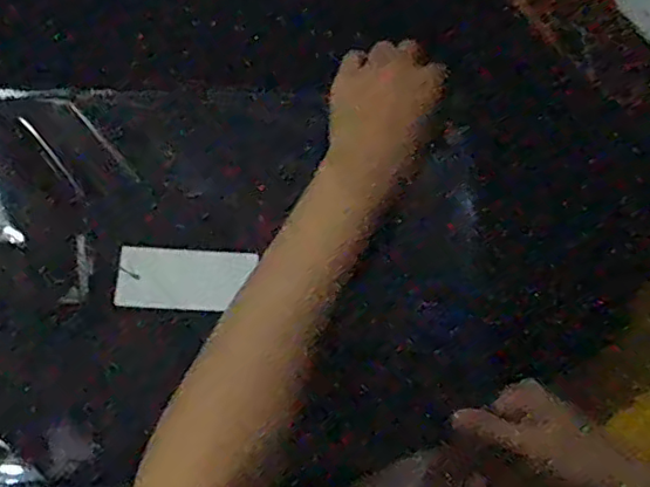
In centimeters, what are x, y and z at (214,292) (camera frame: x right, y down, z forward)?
(-7.1, 3.1, 43.5)

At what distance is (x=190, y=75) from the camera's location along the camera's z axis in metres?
0.466

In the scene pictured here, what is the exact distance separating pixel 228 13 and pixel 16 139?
16.6 centimetres

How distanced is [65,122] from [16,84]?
42mm

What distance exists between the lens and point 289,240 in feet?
1.499

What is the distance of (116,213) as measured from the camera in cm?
45.5

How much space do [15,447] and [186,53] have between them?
278 mm

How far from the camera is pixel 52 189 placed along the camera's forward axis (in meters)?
0.450

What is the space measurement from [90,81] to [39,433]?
9.28 inches

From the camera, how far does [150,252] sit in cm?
44.8

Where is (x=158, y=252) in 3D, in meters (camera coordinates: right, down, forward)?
(-0.111, 0.006, 0.449)

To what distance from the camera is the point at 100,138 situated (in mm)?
463

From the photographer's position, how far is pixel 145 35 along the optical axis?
1.509 ft

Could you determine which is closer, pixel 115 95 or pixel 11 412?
pixel 11 412

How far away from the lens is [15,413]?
0.422 meters

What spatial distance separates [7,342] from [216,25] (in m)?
0.247

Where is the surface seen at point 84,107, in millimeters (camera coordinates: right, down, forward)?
(-165, -94, 464)

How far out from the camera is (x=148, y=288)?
43.5cm

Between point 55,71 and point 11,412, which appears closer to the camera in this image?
point 11,412

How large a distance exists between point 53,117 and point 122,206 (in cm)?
7.7

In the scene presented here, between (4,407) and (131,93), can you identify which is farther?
(131,93)
